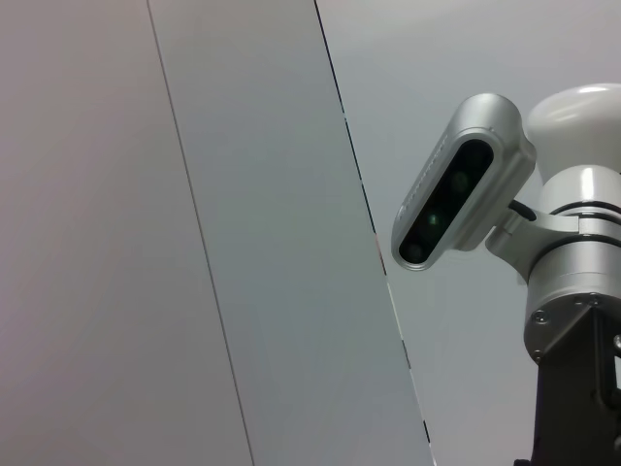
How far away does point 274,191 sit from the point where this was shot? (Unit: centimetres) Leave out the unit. 67.2
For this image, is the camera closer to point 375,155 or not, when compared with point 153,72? no
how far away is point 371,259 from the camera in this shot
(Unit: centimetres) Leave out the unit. 85.5
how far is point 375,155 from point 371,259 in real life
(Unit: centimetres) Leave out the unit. 15.3
